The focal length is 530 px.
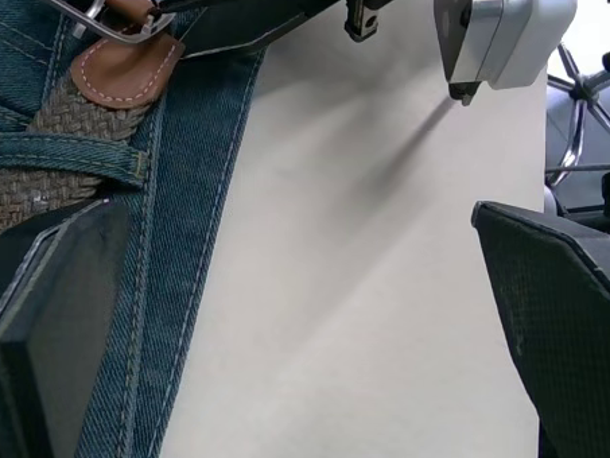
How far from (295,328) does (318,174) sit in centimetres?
6.3

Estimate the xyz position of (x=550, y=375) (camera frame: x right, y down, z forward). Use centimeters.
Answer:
(3.6, 2.1, 8.2)

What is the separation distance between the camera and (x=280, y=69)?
22.4cm

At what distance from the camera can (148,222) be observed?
0.551 ft

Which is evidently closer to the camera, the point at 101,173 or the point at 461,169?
the point at 101,173

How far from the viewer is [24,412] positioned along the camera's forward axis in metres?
0.062

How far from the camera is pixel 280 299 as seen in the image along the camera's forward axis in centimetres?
19.5

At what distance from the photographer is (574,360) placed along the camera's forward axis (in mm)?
75

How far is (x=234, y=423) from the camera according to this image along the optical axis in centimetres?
17.6

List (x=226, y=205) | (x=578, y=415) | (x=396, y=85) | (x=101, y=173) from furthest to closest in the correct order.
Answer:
(x=396, y=85) → (x=226, y=205) → (x=101, y=173) → (x=578, y=415)

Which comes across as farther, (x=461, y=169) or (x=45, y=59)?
(x=461, y=169)

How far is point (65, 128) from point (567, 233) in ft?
0.467

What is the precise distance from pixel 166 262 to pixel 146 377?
3.6cm

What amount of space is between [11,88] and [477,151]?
0.663 feet

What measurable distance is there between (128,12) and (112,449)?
0.133 m

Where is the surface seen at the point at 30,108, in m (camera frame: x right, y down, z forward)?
(-0.089, -0.039, 0.164)

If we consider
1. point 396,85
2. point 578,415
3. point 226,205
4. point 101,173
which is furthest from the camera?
point 396,85

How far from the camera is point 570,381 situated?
76 mm

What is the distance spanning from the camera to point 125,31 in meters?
0.172

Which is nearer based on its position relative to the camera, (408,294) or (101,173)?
(101,173)

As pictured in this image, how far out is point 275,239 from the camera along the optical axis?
0.200 meters

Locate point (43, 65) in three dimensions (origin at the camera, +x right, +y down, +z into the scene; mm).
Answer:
(-88, -55, 170)

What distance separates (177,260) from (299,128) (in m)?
0.081
